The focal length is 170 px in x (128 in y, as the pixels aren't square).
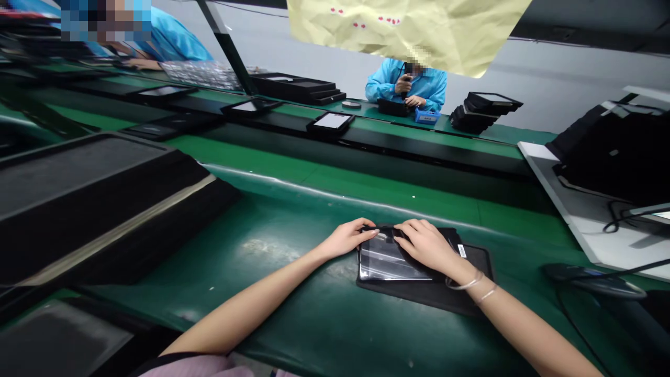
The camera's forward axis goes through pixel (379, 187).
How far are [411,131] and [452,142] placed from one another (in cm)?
20.8

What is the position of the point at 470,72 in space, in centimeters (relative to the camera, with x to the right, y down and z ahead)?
(8.3, -13.9, 15.1)

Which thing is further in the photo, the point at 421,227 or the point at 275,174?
the point at 275,174

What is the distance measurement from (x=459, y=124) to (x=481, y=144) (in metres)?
0.186

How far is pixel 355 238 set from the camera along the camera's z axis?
0.306 m

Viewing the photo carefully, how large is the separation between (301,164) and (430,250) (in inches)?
18.97

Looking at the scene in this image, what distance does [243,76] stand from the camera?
2.730 feet

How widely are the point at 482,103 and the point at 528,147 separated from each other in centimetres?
34.0

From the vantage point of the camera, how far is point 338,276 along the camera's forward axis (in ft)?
0.992

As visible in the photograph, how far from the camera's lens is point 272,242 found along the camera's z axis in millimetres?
341

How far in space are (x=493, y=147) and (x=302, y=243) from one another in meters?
0.912

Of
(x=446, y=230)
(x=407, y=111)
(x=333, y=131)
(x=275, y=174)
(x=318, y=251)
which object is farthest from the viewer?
(x=407, y=111)

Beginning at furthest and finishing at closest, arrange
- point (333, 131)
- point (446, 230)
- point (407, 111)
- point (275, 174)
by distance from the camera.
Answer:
point (407, 111) → point (333, 131) → point (275, 174) → point (446, 230)

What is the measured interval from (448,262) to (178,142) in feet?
2.906

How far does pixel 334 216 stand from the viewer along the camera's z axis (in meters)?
0.394

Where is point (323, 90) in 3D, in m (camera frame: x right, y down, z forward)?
(-0.311, -0.738, 0.944)

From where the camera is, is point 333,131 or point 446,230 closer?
point 446,230

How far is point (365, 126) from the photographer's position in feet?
2.634

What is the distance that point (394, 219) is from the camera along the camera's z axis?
38.7 cm

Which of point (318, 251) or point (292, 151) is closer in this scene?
point (318, 251)

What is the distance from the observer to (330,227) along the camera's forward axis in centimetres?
37.7

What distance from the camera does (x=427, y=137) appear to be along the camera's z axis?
0.792 m

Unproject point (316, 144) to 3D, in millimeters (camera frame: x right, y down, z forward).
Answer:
(-232, -219, 621)
